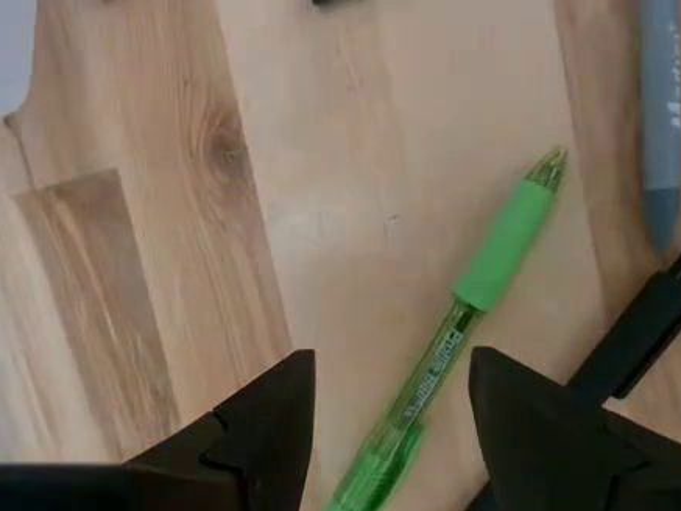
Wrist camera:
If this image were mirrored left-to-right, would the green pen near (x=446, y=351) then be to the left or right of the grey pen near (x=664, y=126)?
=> right
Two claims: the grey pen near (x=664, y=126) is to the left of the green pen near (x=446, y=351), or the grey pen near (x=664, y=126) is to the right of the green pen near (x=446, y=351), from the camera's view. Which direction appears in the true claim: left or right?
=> right
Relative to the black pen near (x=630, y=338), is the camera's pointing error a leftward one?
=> yes
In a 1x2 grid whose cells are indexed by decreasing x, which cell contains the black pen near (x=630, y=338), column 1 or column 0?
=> column 0
